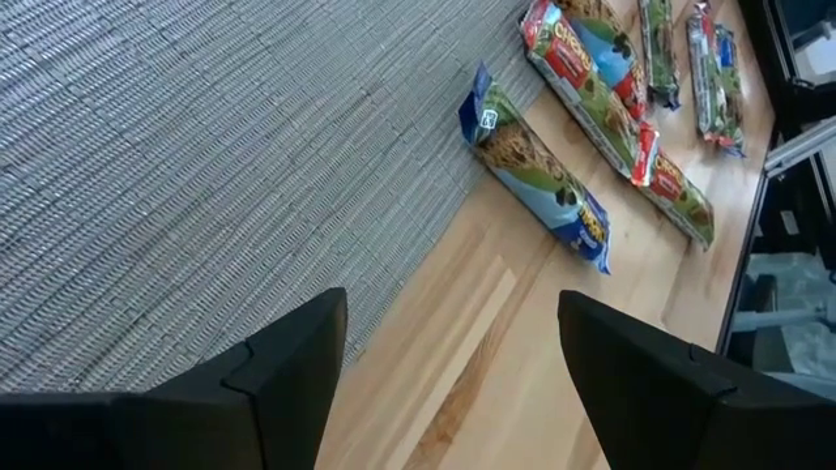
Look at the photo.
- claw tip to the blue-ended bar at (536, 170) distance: 0.11 metres.
